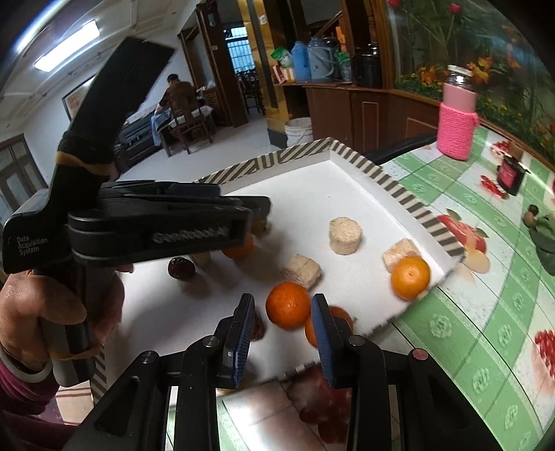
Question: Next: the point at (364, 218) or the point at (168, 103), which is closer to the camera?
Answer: That's the point at (364, 218).

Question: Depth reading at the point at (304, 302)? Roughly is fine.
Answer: The point at (304, 302) sits about 13 cm away.

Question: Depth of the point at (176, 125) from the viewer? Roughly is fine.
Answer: It's 241 cm away.

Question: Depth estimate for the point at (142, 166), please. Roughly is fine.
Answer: 306 cm or so.

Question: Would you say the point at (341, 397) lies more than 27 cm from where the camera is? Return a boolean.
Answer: False

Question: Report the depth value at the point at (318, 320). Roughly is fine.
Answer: Looks like 10 cm.

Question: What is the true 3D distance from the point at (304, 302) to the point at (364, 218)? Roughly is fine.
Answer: Approximately 12 cm.

